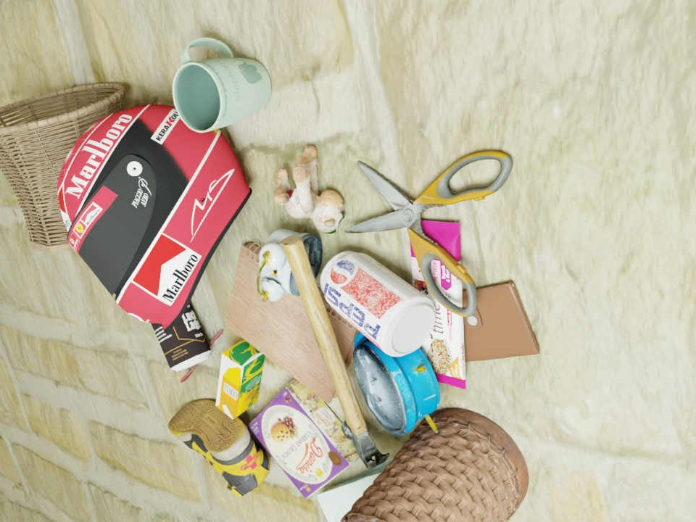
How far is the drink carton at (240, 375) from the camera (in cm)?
104.9
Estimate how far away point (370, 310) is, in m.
0.741
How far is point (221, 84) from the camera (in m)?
0.774
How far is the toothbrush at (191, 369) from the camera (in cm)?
113.8
